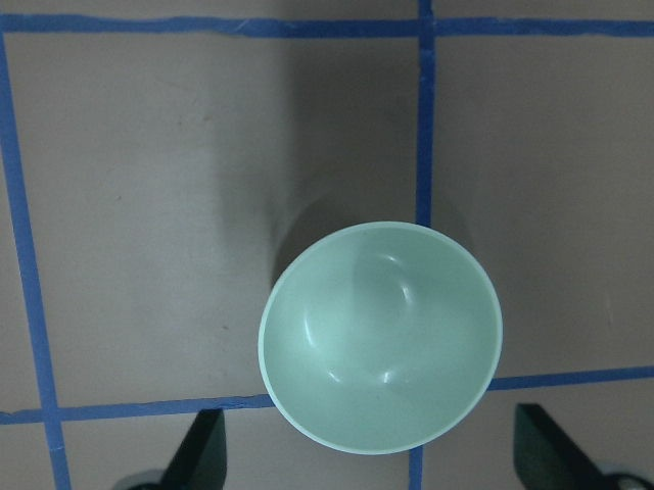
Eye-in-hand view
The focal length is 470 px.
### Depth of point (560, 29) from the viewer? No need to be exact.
From where the picture was taken, point (560, 29) is about 28 cm away.

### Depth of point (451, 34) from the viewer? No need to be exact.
From where the picture was taken, point (451, 34) is about 28 cm away.

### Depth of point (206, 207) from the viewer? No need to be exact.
From where the picture was taken, point (206, 207) is about 28 cm away.

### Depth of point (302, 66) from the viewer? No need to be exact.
From where the picture was taken, point (302, 66) is about 27 cm away.

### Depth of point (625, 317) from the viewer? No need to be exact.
From where the picture was taken, point (625, 317) is about 34 cm away.

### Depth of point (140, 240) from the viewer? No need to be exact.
From where the picture was taken, point (140, 240) is about 28 cm away.

